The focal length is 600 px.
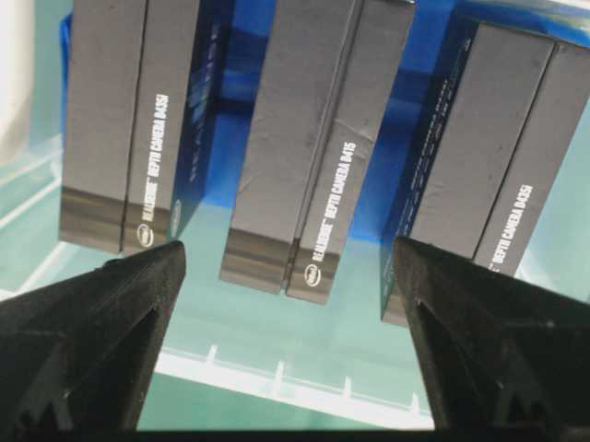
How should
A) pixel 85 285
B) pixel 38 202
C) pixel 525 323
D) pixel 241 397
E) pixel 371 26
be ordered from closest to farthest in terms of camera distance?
pixel 525 323 < pixel 85 285 < pixel 371 26 < pixel 38 202 < pixel 241 397

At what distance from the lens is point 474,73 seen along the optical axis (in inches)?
9.46

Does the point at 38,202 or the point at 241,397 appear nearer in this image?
the point at 38,202

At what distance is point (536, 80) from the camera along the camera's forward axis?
0.782 ft

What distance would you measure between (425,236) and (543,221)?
0.363 feet

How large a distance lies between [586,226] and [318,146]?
17.5 centimetres

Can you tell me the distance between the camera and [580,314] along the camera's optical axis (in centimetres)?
9.6

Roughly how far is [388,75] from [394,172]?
0.383ft

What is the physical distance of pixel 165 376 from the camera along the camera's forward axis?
18.26 inches

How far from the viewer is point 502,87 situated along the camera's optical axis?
0.24m

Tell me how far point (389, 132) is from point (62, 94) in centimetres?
18.4

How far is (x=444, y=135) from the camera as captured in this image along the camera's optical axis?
252mm

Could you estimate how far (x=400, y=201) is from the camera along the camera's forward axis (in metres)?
0.32

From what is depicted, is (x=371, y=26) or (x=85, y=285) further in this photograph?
(x=371, y=26)

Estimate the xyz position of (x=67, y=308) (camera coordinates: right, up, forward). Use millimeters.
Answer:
(-38, -14, 102)

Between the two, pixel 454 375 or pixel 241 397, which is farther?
pixel 241 397

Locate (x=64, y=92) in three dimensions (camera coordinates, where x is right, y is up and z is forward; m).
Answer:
(-0.126, 0.076, 0.332)

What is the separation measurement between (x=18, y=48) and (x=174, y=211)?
4.15 inches

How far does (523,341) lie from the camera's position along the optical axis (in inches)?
3.44

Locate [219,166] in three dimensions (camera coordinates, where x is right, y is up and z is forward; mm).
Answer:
(-43, 38, 361)

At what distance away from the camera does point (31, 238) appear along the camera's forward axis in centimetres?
31.0

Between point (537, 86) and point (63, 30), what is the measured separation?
0.23 m

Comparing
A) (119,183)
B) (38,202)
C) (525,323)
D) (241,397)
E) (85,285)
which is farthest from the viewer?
(241,397)
